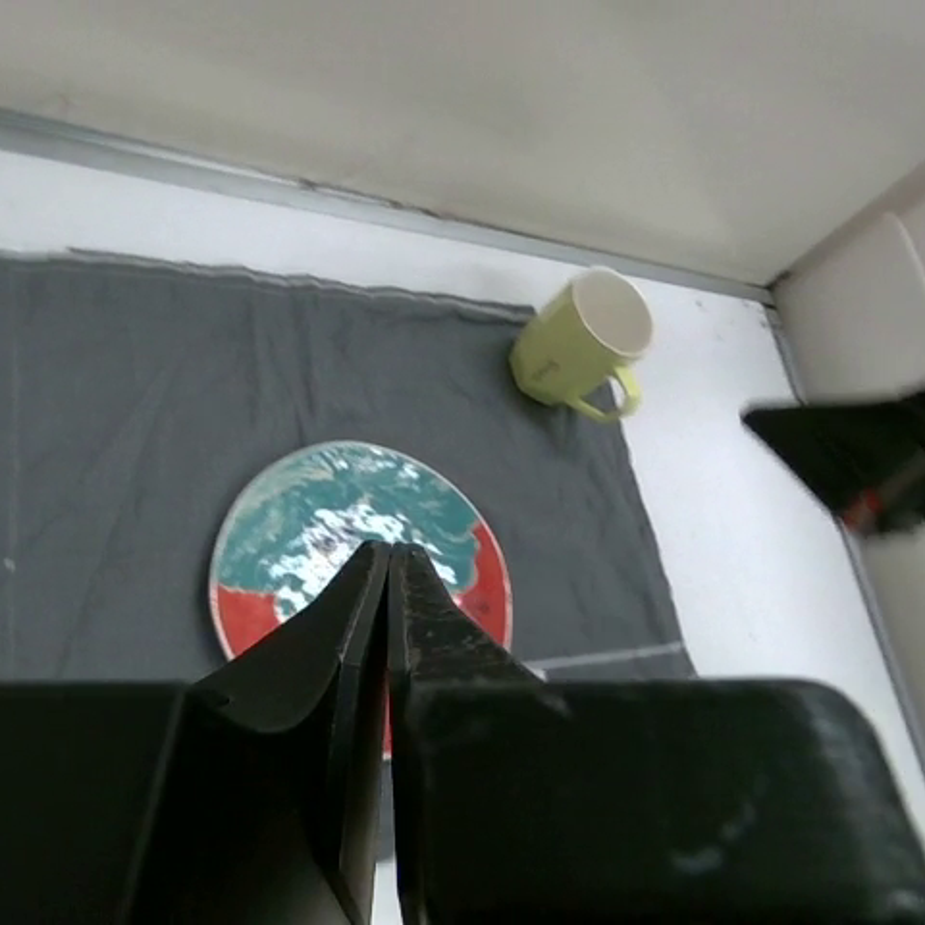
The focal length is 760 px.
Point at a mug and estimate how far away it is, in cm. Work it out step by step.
Location: (586, 342)
Edge pixels: (567, 402), (608, 270)
Size in the image = √((608 - 567)² + (402 - 270)²) = 138 px
True size ≈ 11.3 cm
Depth = focal length × true size / size in the image = 760 × 11.3 / 138 = 62.2 cm
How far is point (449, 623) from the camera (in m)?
0.099
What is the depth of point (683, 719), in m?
0.033
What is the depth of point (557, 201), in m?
0.737
